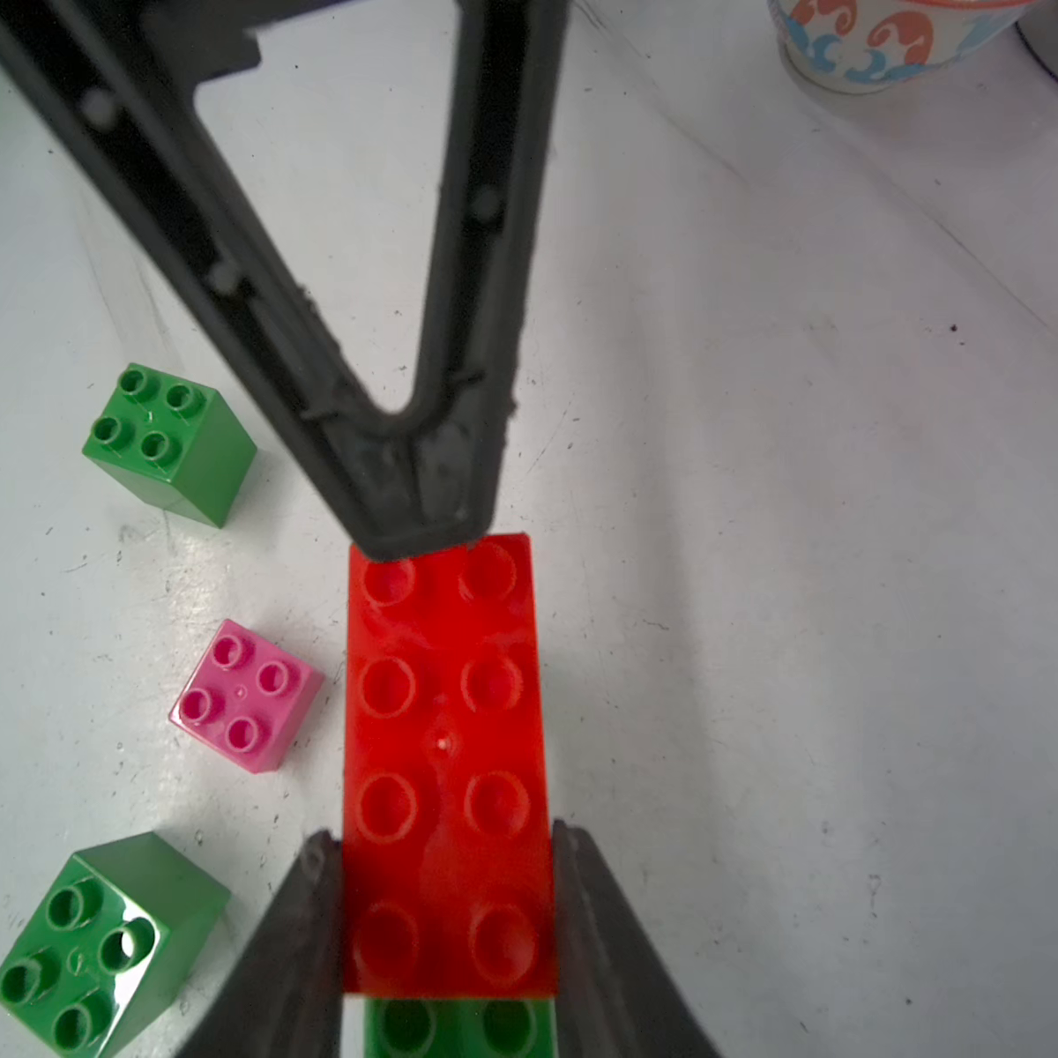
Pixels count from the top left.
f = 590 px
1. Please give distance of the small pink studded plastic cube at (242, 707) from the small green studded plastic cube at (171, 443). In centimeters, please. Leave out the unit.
8
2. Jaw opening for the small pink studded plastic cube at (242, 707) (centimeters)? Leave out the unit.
3
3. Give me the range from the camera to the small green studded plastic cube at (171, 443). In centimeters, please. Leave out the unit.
17
